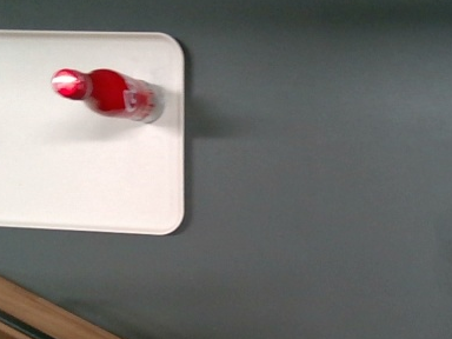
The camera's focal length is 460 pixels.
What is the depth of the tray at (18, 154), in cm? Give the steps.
Physical size ≈ 26.7 cm
Opposite edges: (45, 228), (49, 32)
Size in the image = √((49 − 45)² + (228 − 32)²) = 196 px
Depth = focal length × physical size / size in the image = 460 × 26.7 / 196 = 62.7 cm
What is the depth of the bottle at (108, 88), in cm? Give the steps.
Physical size ≈ 4.8 cm
Opposite edges: (101, 114), (114, 72)
Size in the image = √((114 − 101)² + (114 − 72)²) = 44 px
Depth = focal length × physical size / size in the image = 460 × 4.8 / 44 = 50.2 cm
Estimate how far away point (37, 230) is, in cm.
64.8
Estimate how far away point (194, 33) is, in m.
0.589
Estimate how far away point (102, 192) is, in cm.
63.1
